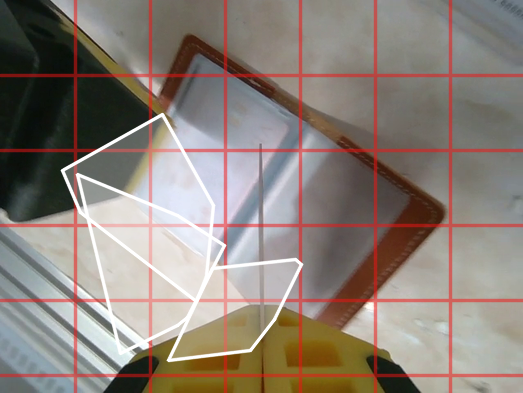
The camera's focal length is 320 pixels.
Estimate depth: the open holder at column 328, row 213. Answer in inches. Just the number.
6.0
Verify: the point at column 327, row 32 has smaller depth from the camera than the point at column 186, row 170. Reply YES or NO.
YES.
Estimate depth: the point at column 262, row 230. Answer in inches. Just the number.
6.7
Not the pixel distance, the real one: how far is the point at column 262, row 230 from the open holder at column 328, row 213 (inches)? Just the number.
1.5
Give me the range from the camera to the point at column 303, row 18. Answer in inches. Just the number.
6.2
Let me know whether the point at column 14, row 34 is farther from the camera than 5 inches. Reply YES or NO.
NO.
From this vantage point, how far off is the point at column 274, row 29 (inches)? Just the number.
6.4
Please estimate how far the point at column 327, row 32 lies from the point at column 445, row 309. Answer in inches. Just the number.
6.1
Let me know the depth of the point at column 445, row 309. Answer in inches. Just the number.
6.6
